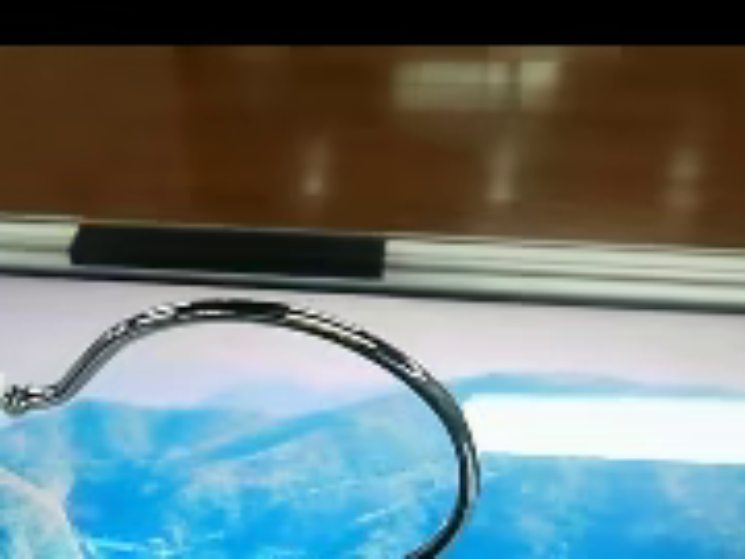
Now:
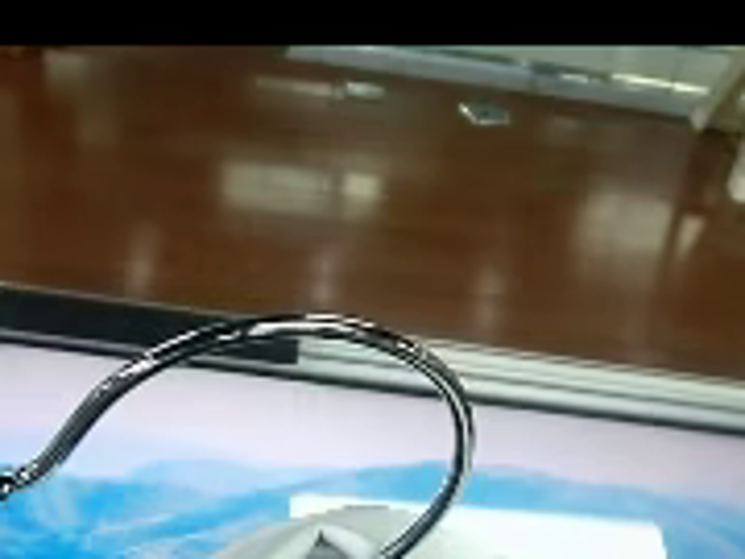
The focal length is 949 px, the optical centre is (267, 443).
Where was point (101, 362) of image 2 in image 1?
[178, 286]
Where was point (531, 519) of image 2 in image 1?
[652, 434]
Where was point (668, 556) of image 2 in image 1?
out of view
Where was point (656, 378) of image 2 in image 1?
out of view
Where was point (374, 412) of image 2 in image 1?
[474, 319]
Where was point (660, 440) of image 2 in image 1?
out of view
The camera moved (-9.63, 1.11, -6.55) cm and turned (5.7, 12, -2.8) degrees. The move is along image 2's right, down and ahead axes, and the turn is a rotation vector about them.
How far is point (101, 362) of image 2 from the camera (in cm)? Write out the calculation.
In image 1: (178, 286)
Lens distortion: small
Corrected for the turn = (178, 286) rotated by (-5.7, -12, 2.8) degrees = (-21, 368)
Parallax in x = -21 - 101 = -122 px
Pixels from centre = -21 - 267 = -288 px
Depth = (focal length × move right - pixels from centre × move ahead) / parallax = (949 × (-9.63) - (-288) × (-6.55)) / (-122) = (-9138.87 - 1886.4) / (-122) = -11025.27 / (-122) = 90.4 cm
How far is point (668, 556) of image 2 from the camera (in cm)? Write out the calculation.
In image 1: out of view, so can't triangulate
Depth by eye ≈ 81.2 cm
